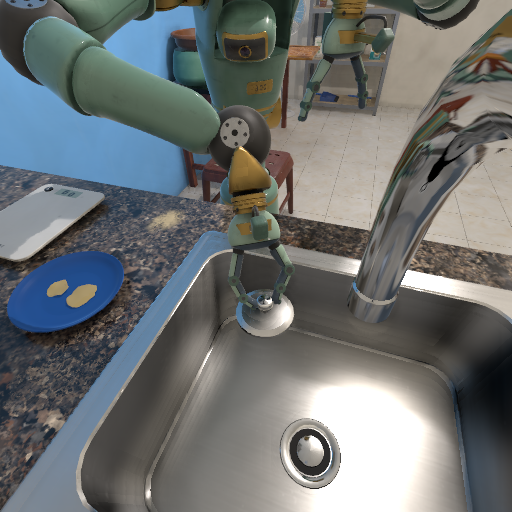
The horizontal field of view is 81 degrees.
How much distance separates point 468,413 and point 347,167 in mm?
2475

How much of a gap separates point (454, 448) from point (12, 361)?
0.635m

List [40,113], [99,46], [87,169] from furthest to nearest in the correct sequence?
[87,169]
[40,113]
[99,46]

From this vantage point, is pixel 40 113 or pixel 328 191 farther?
pixel 328 191

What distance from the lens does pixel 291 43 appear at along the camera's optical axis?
12.200 feet

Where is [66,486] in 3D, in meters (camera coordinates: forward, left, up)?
(0.287, 0.182, -0.221)

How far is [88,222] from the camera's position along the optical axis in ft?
1.973

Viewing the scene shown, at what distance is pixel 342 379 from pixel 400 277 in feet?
1.443

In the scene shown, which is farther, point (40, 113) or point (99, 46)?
point (40, 113)

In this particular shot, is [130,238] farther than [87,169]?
No

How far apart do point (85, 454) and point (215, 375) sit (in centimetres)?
25.3

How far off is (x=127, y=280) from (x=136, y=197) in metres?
0.256

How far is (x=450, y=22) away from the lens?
1.457ft

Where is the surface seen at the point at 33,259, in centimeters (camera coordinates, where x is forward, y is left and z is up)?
(52.5, 39.0, -0.6)

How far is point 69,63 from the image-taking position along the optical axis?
0.935ft

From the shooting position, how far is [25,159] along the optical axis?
122.2cm

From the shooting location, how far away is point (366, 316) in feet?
0.565

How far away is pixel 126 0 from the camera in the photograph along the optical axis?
401 mm

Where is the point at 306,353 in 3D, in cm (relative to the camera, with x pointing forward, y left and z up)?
(56.8, -9.6, -18.5)

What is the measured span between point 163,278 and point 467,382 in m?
0.520

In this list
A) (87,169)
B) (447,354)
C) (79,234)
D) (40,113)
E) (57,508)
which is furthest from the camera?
(87,169)

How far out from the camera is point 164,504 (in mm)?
410

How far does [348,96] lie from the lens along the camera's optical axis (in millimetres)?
3842
